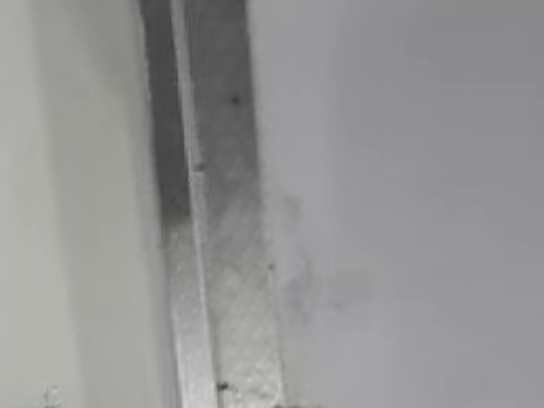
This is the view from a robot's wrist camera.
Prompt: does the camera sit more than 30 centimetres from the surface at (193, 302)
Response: No.

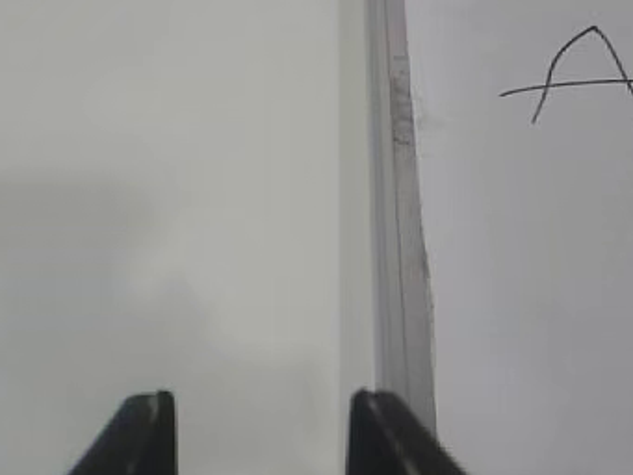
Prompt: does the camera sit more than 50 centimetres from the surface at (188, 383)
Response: No.

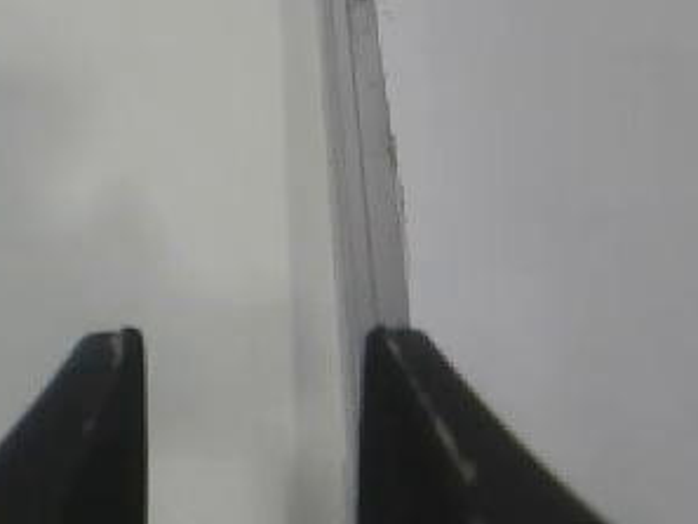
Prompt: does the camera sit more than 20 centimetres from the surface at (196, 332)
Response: Yes.

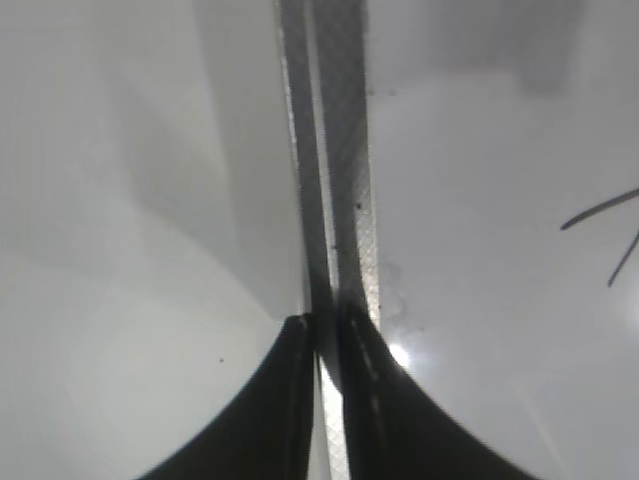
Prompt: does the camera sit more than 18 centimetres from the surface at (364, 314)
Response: No.

